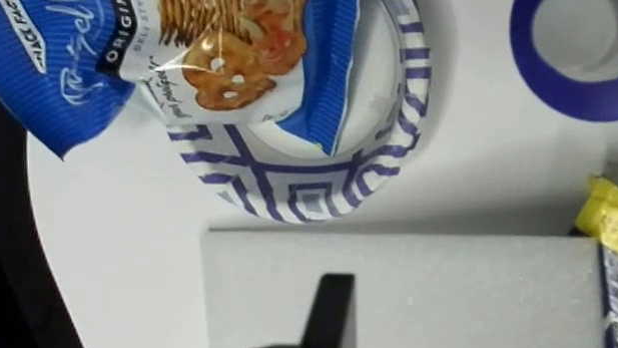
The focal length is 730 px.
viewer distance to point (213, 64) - 339 mm.
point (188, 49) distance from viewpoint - 339 mm.
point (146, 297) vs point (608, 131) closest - Point (608, 131).
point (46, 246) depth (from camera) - 504 mm.
